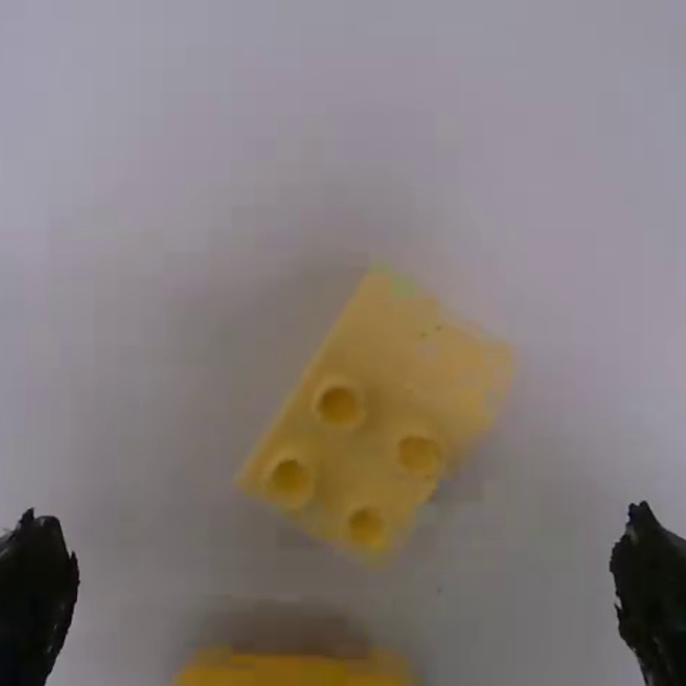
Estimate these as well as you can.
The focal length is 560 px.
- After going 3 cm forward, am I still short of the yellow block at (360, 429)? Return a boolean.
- False
